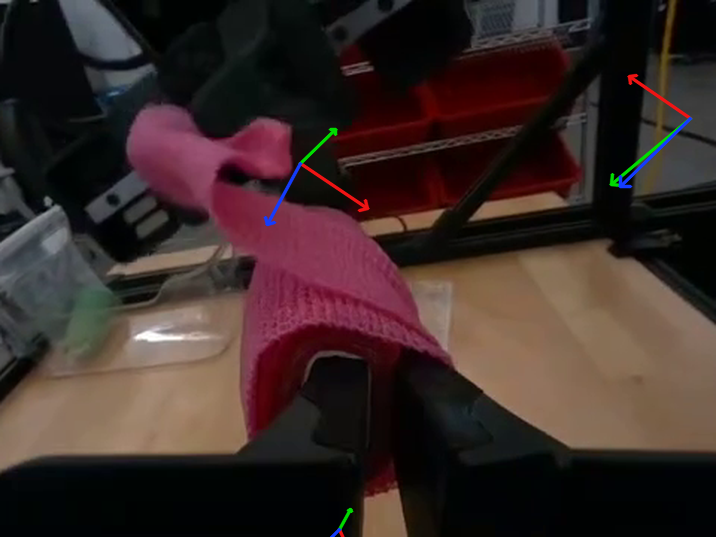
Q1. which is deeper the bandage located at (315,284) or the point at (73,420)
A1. point at (73,420)

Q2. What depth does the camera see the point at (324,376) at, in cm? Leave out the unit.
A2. 8.1

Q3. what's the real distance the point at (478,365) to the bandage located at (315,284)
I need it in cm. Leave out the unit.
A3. 37.2

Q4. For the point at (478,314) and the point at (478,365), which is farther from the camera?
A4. point at (478,314)

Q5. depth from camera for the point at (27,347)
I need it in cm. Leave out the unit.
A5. 53.6

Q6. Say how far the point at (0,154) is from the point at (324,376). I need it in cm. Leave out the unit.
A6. 327.8

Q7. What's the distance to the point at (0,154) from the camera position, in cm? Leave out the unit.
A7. 258.9

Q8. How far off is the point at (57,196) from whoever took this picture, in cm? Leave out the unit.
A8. 20.4

